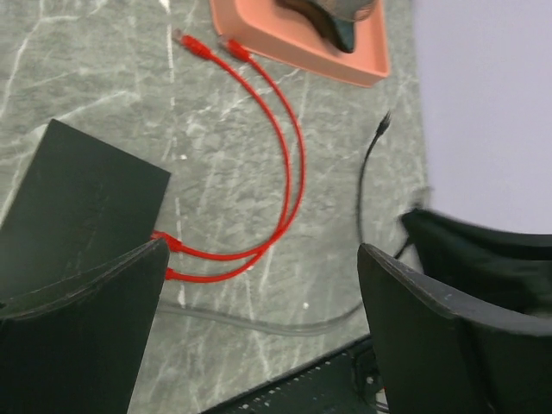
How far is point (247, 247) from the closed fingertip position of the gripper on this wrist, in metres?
0.240

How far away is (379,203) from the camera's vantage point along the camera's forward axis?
1.941 ft

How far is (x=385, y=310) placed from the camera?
0.111 metres

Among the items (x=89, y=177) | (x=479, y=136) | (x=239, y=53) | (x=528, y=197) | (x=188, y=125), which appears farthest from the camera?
(x=479, y=136)

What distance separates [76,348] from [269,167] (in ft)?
1.151

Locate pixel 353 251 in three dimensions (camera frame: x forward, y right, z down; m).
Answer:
(0.524, 0.122, 0.065)

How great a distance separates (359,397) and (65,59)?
1.785 feet

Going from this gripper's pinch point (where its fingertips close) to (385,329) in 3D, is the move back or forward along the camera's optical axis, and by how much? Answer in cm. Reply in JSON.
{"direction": "back", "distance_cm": 3.9}

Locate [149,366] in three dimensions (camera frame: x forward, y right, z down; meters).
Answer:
(0.300, -0.112, 0.141)

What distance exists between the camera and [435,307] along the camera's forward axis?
0.080 m

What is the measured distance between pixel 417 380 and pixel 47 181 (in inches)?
10.19

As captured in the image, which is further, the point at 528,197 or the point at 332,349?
the point at 528,197

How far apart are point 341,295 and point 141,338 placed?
409 mm

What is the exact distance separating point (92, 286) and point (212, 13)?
377 millimetres

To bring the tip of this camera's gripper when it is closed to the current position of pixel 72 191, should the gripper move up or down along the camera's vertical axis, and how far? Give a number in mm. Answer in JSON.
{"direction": "up", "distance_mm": 31}

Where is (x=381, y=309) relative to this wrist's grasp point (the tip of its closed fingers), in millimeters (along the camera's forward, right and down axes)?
(-35, 42, 16)

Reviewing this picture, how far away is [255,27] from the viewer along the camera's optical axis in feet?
1.222

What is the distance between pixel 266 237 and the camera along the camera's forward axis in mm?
408

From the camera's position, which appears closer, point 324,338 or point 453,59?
point 324,338

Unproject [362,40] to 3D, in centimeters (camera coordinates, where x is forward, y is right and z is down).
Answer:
(57.1, 15.0, -28.8)

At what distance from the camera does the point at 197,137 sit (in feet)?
1.163

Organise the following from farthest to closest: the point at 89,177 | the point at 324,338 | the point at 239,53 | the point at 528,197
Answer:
1. the point at 528,197
2. the point at 324,338
3. the point at 239,53
4. the point at 89,177

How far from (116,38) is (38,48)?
2.59 inches

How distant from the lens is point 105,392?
9.7 centimetres

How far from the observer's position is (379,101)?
2.050 ft

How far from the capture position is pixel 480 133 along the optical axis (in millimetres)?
699
